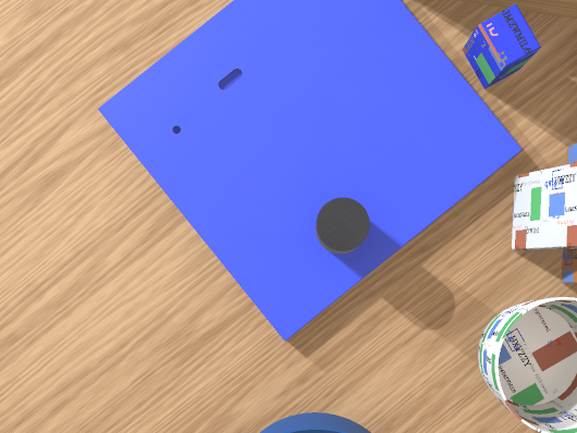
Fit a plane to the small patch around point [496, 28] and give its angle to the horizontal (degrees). 0
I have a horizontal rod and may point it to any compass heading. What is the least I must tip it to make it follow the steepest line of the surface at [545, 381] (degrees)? 0
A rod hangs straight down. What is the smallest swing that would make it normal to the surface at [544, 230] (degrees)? 75
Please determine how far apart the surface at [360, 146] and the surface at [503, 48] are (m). 0.11
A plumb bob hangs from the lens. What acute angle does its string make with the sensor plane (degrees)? 86
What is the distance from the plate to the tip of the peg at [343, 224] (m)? 0.05
